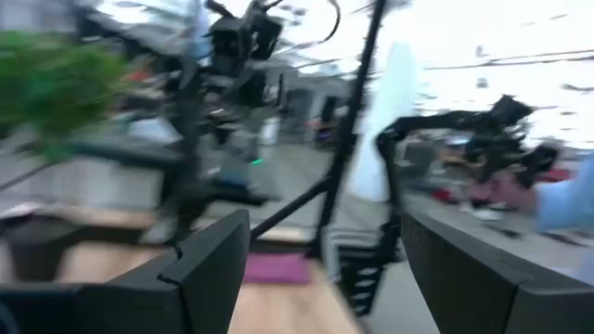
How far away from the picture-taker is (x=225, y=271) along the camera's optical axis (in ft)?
0.267

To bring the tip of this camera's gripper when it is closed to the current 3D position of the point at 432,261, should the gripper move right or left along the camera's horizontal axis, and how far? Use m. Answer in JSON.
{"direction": "right", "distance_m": 0.028}

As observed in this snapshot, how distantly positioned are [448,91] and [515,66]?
0.783 metres

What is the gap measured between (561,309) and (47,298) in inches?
2.91

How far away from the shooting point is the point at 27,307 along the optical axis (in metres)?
0.035

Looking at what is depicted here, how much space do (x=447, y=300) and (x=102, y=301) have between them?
0.078m

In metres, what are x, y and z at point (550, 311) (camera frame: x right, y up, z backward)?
(0.042, -0.024, -0.050)

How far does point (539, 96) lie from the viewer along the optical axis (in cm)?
353.0

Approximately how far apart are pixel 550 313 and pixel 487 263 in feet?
0.054

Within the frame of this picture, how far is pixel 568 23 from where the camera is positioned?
134.33 inches

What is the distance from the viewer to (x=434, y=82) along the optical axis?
384.0 centimetres

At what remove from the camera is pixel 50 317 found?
0.036 metres

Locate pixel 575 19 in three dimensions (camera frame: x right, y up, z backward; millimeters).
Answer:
(3138, 1706, -3389)

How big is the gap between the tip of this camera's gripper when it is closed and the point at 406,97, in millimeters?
3475

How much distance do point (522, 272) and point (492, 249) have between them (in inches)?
0.45

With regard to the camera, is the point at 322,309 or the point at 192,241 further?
the point at 322,309

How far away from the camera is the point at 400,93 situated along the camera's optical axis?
329.5cm

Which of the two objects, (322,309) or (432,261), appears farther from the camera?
(322,309)

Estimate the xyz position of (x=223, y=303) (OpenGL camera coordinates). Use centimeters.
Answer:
(-2.1, -3.6, -8.1)

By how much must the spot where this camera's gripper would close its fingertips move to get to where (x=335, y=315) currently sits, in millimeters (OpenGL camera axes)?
(67, -296, -536)

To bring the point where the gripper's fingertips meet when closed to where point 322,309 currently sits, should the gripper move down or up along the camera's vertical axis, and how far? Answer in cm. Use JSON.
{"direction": "down", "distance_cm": 28.7}

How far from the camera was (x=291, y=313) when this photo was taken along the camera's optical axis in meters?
0.620

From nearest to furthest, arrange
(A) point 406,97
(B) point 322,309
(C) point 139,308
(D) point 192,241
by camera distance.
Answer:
(C) point 139,308 → (D) point 192,241 → (B) point 322,309 → (A) point 406,97

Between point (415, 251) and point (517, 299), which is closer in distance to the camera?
point (517, 299)

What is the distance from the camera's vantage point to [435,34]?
3724 mm

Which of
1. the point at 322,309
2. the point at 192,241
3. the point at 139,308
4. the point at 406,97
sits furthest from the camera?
the point at 406,97
